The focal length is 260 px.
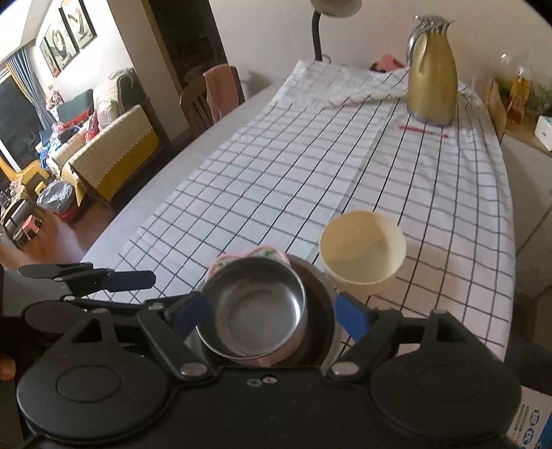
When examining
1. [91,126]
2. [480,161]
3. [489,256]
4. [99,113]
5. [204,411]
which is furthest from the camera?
[91,126]

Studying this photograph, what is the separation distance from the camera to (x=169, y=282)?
16.25 inches

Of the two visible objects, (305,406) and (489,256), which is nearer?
(305,406)

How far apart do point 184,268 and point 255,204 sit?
0.580 feet

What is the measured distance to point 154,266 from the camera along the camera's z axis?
44.2 centimetres

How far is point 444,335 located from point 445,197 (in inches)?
17.10

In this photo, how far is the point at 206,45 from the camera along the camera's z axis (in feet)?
8.959

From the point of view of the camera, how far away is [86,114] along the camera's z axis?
6.732ft

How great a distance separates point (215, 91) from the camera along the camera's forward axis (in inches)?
45.09

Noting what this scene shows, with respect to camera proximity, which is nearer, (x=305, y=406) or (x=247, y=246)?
(x=305, y=406)

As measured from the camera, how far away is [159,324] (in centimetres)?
7.7

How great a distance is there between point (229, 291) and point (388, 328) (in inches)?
10.44

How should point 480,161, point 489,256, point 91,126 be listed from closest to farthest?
point 489,256, point 480,161, point 91,126

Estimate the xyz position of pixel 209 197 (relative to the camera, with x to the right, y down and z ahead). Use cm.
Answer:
(-12.9, -7.9, 52.2)

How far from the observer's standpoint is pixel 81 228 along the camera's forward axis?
6.126 ft

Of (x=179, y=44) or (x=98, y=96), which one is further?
(x=179, y=44)

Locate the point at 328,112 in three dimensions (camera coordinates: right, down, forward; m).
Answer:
(0.160, -0.344, 0.648)

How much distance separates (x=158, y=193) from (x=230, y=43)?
42.34 inches

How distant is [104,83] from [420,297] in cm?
267.6

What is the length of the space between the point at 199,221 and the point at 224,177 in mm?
129

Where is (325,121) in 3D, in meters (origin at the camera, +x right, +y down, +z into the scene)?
(0.144, -0.300, 0.620)

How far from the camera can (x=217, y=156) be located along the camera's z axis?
2.011 ft

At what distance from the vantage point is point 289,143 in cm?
58.3
